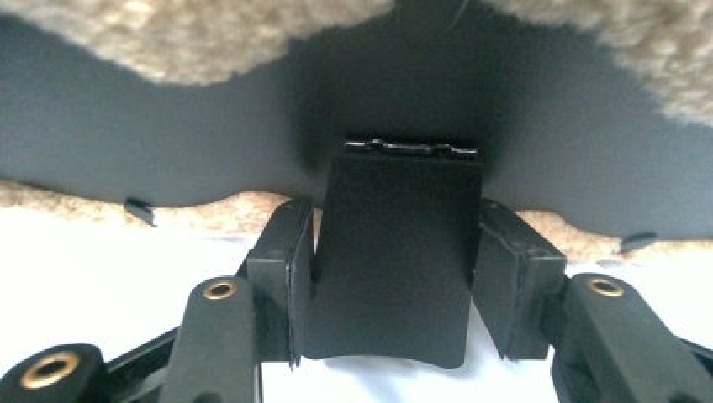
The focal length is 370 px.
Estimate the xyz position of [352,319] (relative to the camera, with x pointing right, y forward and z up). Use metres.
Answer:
(-0.001, 0.092, -0.030)

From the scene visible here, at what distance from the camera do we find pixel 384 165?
84 millimetres

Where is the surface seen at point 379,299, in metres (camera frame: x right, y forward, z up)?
(0.006, 0.091, -0.025)

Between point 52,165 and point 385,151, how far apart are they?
11.7 centimetres

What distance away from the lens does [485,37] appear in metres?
0.075

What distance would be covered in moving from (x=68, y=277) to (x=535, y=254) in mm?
165

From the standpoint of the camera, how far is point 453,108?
0.082 m

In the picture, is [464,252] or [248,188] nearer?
[464,252]

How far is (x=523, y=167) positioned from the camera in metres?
0.101

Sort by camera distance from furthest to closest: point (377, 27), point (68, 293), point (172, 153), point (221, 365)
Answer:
point (68, 293)
point (172, 153)
point (377, 27)
point (221, 365)

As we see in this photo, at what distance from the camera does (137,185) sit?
0.443 ft

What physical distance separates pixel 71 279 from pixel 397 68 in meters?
0.147

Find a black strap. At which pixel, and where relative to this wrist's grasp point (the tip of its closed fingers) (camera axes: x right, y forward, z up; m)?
(396, 284), offset (0.001, -0.022, -0.014)

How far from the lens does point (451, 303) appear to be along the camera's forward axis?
0.297ft

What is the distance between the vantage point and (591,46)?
0.076 m

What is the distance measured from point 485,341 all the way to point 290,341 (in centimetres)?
8.8

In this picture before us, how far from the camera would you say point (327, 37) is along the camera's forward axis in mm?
77

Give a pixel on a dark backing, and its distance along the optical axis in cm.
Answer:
[169,126], 10.5 cm

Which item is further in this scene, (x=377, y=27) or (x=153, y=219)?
(x=153, y=219)
